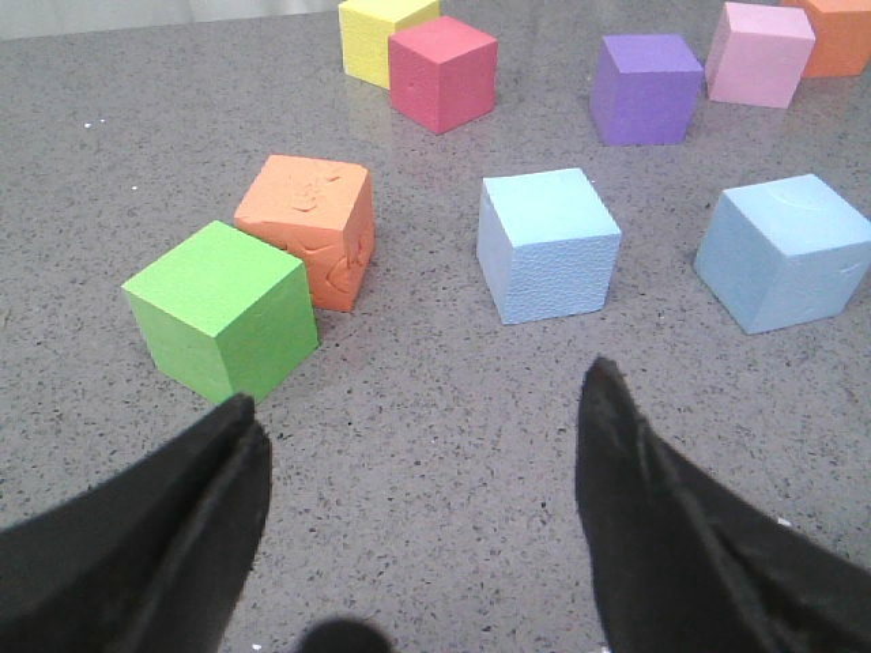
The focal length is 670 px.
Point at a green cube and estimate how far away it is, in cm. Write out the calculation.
Position in the image: (222, 305)
Opposite edges: (180, 243), (278, 384)
Size in pixels = √((278 − 180)² + (384 − 243)²) = 172 px
Physical size ≈ 8.5 cm
Depth = focal length × physical size / size in pixels = 670 × 8.5 / 172 = 33.1 cm
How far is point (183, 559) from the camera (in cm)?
8.1
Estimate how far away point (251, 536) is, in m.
0.10
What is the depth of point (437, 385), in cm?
34.9
